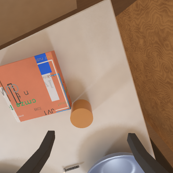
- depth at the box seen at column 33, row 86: 185 millimeters
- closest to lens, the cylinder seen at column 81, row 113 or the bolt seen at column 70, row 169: The cylinder
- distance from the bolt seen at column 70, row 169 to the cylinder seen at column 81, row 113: 157 millimeters
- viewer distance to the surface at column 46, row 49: 192 millimeters
